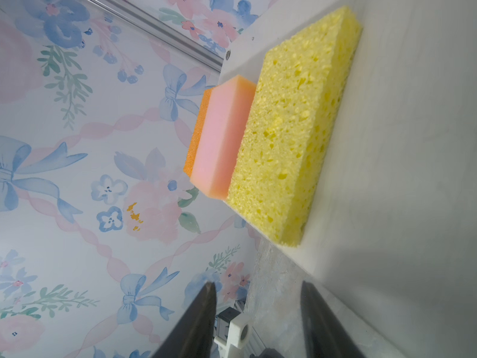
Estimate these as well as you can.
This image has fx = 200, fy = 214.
Does `assert z(the pink sponge at pixel (232, 96)) <= z(the tan-yellow sponge at pixel (305, 70))` pass, with z the distance along the camera's optical axis?
A) yes B) no

B

Of the tan-yellow sponge at pixel (305, 70) or the pink sponge at pixel (232, 96), which would a right-moving sweep hit last?
A) the tan-yellow sponge B) the pink sponge

A

Which side of the pink sponge at pixel (232, 96), left or right from the camera's view, is nearer to the tan-yellow sponge at pixel (305, 70) for a hand to reach in?
A) left B) right

B

Suppose the tan-yellow sponge at pixel (305, 70) and the pink sponge at pixel (232, 96) were shifted, keeping their distances from the camera, so it looked straight through both. Which would be in front, the pink sponge at pixel (232, 96) or the tan-yellow sponge at pixel (305, 70)?
A) the tan-yellow sponge B) the pink sponge

A

